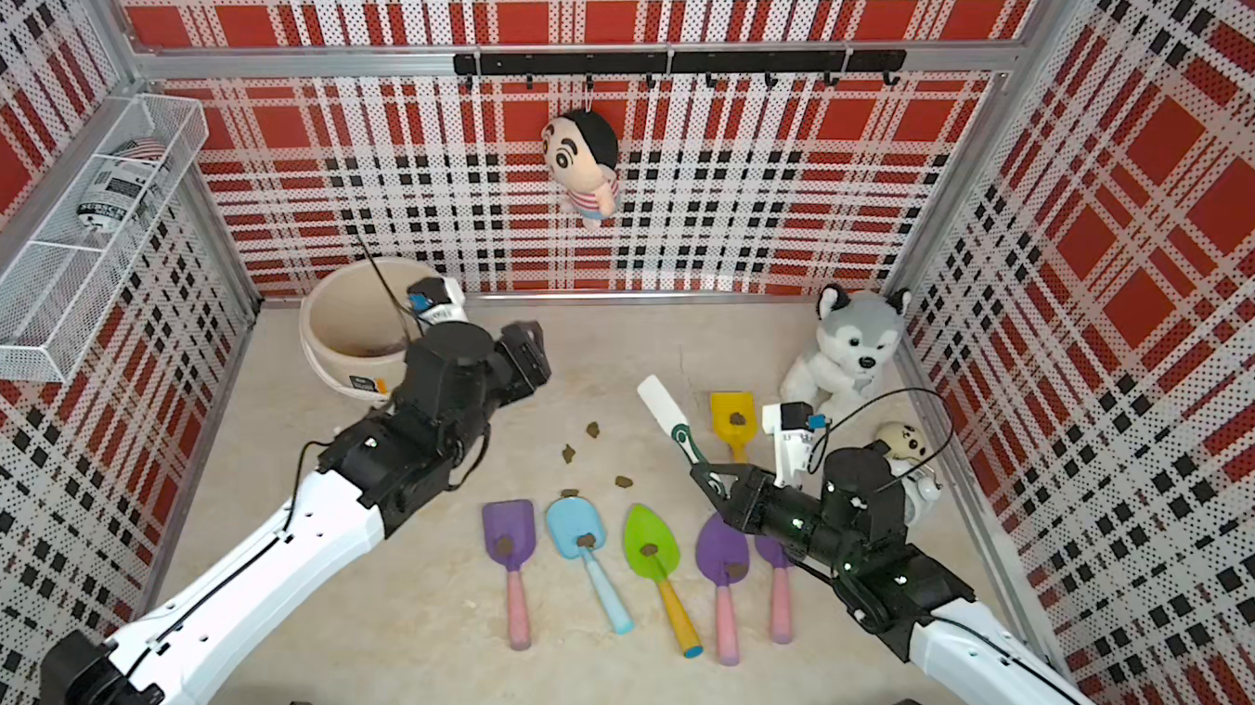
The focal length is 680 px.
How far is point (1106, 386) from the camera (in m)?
0.81
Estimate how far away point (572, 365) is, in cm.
114.7
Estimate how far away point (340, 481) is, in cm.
51.1
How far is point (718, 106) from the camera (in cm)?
100.0
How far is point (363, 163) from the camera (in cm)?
106.6
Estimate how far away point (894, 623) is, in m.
0.57
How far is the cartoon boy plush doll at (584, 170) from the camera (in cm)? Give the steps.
Real size ≈ 17.0 cm
Edge pixels: (576, 112), (591, 228)
Size in the image = √((591 - 576)² + (228 - 112)²) = 117 px
Distance = focal length × real size / size in the image = 680 × 17.0 / 117 = 98.8 cm
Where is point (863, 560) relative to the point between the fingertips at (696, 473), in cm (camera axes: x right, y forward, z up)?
11.1, -17.7, -5.0
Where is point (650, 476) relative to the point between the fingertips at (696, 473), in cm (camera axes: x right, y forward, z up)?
-2.1, 21.5, -3.9
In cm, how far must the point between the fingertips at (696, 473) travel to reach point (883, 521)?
22.7
